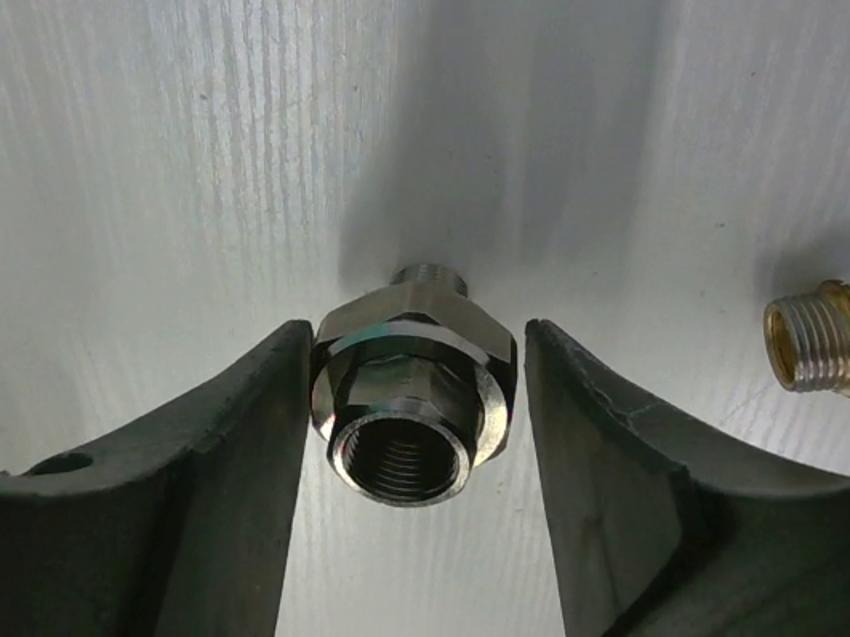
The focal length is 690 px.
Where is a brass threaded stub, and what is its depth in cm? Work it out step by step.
Pixel: (815, 328)
Edge pixels: (804, 295), (835, 391)
Span in the image = √((835 - 804)² + (391 - 295)²) = 101 px
True span ≈ 2.0 cm
Distance from the camera = focal length · true span / span in the image = 690 · 2.0 / 101 = 13.7 cm
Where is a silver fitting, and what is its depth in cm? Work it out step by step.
Pixel: (415, 352)
Edge pixels: (328, 441), (510, 333)
Span in the image = √((510 - 328)² + (441 - 333)²) = 212 px
True span ≈ 3.9 cm
Distance from the camera = focal length · true span / span in the image = 690 · 3.9 / 212 = 12.7 cm
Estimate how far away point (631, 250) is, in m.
0.15
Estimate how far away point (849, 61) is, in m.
0.13
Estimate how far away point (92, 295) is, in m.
0.17
